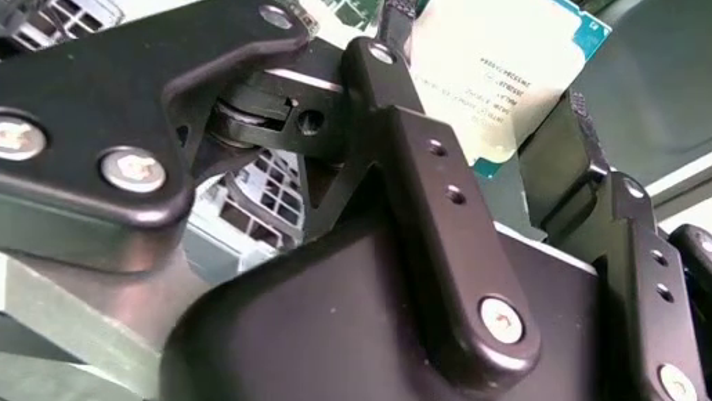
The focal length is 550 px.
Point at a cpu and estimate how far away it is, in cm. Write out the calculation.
Pixel: (509, 33)
Endpoints: (419, 15), (555, 103)
Apparent span = sqrt((555 - 419)^2 + (103 - 15)^2) = 162 px
Actual span ≈ 4.0 cm
Depth = focal length * actual span / apparent span = 550 * 4.0 / 162 = 13.6 cm
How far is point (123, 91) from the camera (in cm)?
6.7
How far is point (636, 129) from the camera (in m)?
0.235
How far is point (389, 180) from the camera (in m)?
0.078
